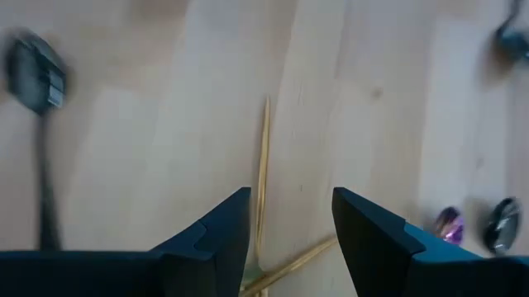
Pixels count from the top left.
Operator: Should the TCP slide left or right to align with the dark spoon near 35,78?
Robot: left
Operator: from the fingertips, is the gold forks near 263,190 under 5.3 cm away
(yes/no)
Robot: No
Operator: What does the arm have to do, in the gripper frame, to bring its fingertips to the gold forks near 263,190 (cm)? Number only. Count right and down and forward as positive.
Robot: [-1.3, 4.8, 9.6]
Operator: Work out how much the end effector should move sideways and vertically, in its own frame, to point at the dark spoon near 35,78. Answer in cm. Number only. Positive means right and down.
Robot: [-17.7, -3.9]
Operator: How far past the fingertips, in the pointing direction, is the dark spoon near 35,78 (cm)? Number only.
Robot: 10.0
